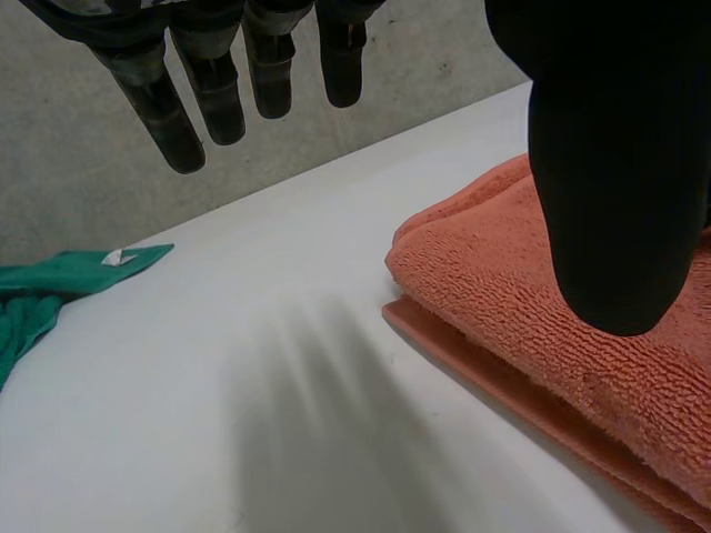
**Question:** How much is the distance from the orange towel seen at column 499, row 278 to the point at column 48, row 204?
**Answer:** Around 66.0 centimeters.

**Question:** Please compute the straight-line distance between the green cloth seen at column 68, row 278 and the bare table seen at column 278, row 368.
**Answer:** Around 35.8 centimeters.

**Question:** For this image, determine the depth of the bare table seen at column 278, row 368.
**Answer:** Around 27.7 centimeters.

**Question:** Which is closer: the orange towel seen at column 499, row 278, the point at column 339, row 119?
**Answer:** The orange towel seen at column 499, row 278.

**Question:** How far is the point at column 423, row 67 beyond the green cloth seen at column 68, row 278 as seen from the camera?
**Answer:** Around 23.1 centimeters.

